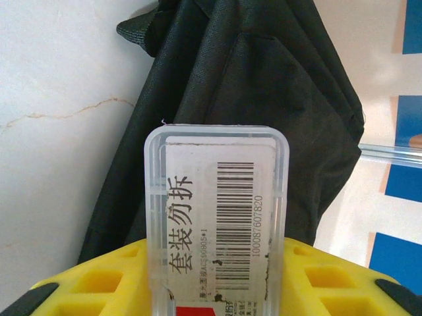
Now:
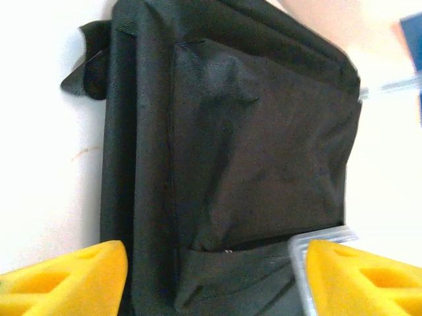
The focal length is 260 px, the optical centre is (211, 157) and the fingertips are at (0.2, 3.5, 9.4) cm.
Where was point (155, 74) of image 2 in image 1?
[216, 52]
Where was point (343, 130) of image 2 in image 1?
[341, 170]
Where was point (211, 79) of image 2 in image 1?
[266, 73]
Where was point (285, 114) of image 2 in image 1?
[313, 133]
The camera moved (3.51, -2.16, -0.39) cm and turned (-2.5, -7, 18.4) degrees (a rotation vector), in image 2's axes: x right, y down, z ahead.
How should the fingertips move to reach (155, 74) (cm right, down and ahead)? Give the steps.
Same point in image 1: (216, 52)
Lens distortion: small
With the camera's turn undone = (216, 52) rotated by (2.5, 7, -18.4) degrees = (212, 37)
Parallax in x = 212 - 155 = 57 px
Pixels from centre = 212 - 211 = 1 px
Depth = (focal length * move right - pixels from centre * move ahead) / parallax = (260 * 3.51 - 1 * (-0.39)) / 57 = (912.6 - (-0.39)) / 57 = 912.99 / 57 = 16.0 cm
Right of the camera = (x - centre x) * depth / focal length = (155 - 211) * 16.0 / 260 = -3.4 cm
Down from the camera = (y - centre y) * depth / focal length = (74 - 157) * 16.0 / 260 = -5.1 cm
Offset = (right, down, depth) - fingertips = (-3.4, -5.1, 16.0) - (0.2, 3.5, 9.4) = (-3.6, -8.6, 6.6) cm
Would the fingertips close on that exact spot? no
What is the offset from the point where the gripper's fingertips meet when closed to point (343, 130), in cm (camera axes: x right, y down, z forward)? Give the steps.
Same point in image 1: (341, 170)
Lens distortion: small
With the camera's turn undone = (341, 170) rotated by (2.5, 7, -18.4) degrees = (379, 109)
Parallax in x = 379 - 343 = 36 px
Pixels from centre = 379 - 211 = 168 px
Depth = (focal length * move right - pixels from centre * move ahead) / parallax = (260 * 3.51 - 168 * (-0.39)) / 36 = (912.6 - (-65.52)) / 36 = 978.12 / 36 = 27.2 cm
Right of the camera = (x - centre x) * depth / focal length = (343 - 211) * 27.2 / 260 = 13.8 cm
Down from the camera = (y - centre y) * depth / focal length = (130 - 157) * 27.2 / 260 = -2.8 cm
Offset = (right, down, depth) - fingertips = (13.8, -2.8, 27.2) - (0.2, 3.5, 9.4) = (13.6, -6.3, 17.8) cm
Would the fingertips close on that exact spot? no
